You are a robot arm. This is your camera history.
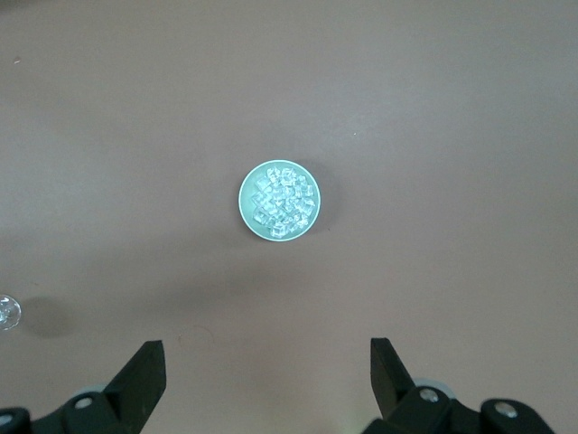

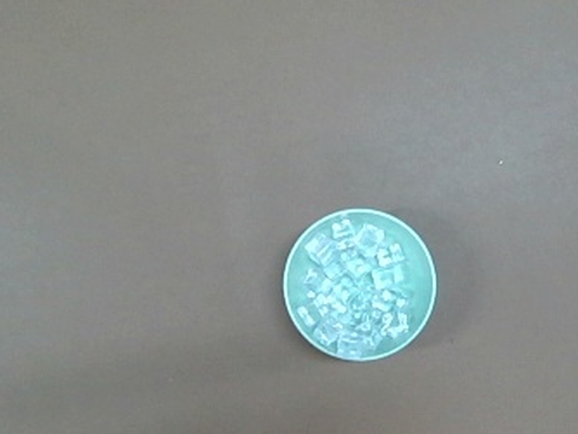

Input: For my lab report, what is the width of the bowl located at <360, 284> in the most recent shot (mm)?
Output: 135 mm
